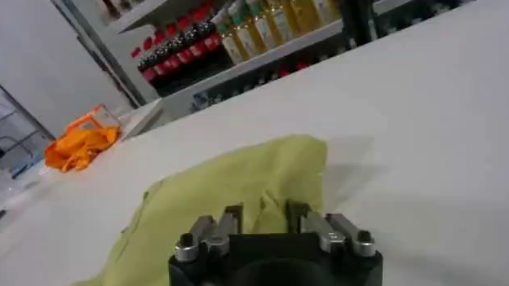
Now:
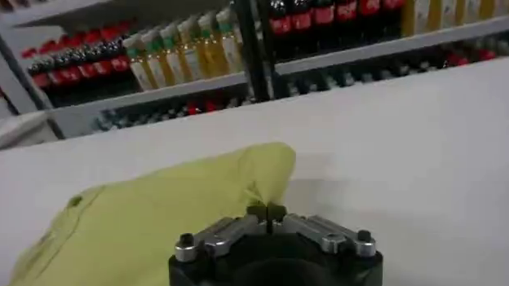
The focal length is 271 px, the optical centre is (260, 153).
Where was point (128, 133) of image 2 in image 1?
[257, 93]
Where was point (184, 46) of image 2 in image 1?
[271, 9]
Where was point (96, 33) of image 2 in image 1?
[185, 19]
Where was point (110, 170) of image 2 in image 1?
[261, 124]
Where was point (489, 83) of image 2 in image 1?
out of view
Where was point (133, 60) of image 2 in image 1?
[223, 36]
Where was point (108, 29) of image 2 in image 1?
[195, 12]
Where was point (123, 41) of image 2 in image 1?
[212, 18]
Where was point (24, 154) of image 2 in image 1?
[168, 130]
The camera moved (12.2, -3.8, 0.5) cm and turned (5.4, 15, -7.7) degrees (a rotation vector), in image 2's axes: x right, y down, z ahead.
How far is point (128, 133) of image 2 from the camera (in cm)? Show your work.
Match in image 1: (257, 93)
Lens distortion: small
Without the rotation = (257, 93) rotated by (-5.4, -15, 7.7) degrees = (192, 113)
Shift in x = 192 − 128 = 64 px
Pixels from centre = 192 − 260 = -68 px
Depth = (focal length × move right − pixels from centre × move ahead) ÷ shift = (271 × 12.2 − (-68) × 0.5) ÷ 64 = (3306.2 − (-34)) ÷ 64 = 3340.2 ÷ 64 = 52.2 cm
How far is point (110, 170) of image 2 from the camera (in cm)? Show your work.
Match in image 1: (261, 124)
Lens distortion: small
Without the rotation = (261, 124) rotated by (-5.4, -15, 7.7) degrees = (191, 145)
Shift in x = 191 − 110 = 81 px
Pixels from centre = 191 − 260 = -69 px
Depth = (focal length × move right − pixels from centre × move ahead) ÷ shift = (271 × 12.2 − (-69) × 0.5) ÷ 81 = (3306.2 − (-34.5)) ÷ 81 = 3340.7 ÷ 81 = 41.2 cm
